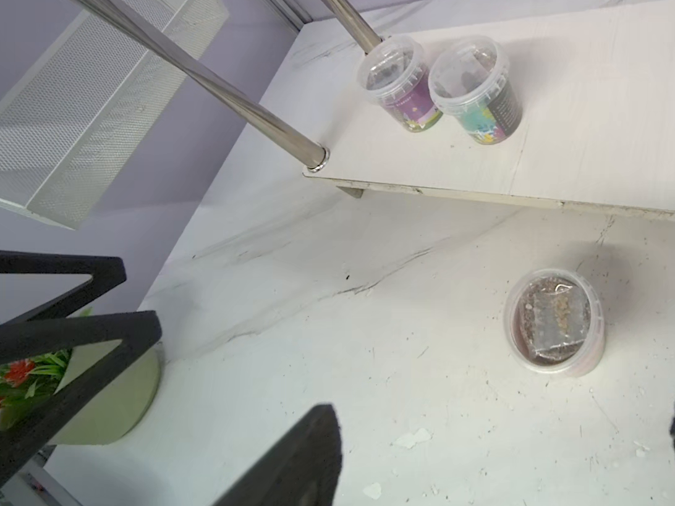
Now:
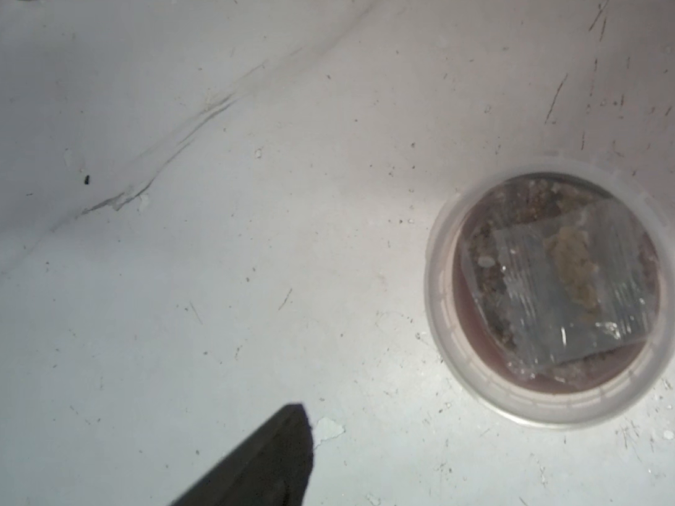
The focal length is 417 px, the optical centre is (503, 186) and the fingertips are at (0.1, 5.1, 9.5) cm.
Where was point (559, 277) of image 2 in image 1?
[554, 314]
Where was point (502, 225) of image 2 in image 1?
[537, 292]
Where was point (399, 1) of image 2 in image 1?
[516, 219]
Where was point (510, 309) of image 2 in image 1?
[534, 326]
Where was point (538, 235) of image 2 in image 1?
[550, 297]
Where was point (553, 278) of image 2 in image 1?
[552, 314]
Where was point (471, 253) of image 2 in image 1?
[523, 302]
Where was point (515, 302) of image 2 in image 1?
[536, 324]
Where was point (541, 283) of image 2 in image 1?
[547, 316]
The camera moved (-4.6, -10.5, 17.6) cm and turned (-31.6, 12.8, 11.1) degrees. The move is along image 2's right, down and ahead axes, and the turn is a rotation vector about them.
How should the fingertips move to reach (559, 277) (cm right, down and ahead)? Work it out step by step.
Same point in image 1: (554, 314)
Lens distortion: small
With the camera's turn undone = (554, 314) rotated by (31.6, -12.8, -11.1) degrees = (459, 75)
Shift in y = 75 − 277 = -202 px
Pixels from centre = 75 − 186 = -111 px
Depth = (focal length × move down − pixels from centre × move ahead) ÷ shift = (417 × (-10.5) − (-111) × 17.6) ÷ (-202) = (-4378.5 − (-1953.6)) ÷ (-202) = -2424.9 ÷ (-202) = 12.0 cm
Right of the camera ≈ 1.6 cm
Down from the camera ≈ 2.4 cm
From the fingertips = (right, down, depth) − fingertips = (1.6, 2.4, 12.0) − (0.1, 5.1, 9.5) = (1.5, -2.7, 2.5) cm
Between the fingers? no
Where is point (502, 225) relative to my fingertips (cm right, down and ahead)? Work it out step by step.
Same point in image 1: (537, 292)
Lens distortion: small, but non-square pixels can throw off triangulation
Depth by eye ≈ 11.5 cm
Right of the camera = (x − centre x) × depth ÷ focal length = (502 − 503) × 11.5 ÷ 417 = 0.0 cm
Down from the camera = (y − centre y) × depth ÷ focal length = (225 − 186) × 11.5 ÷ 417 = 1.1 cm
From the fingertips = (right, down, depth) − fingertips = (0.0, 1.1, 11.5) − (0.1, 5.1, 9.5) = (-0.1, -4.0, 2.0) cm
Between the fingers? no
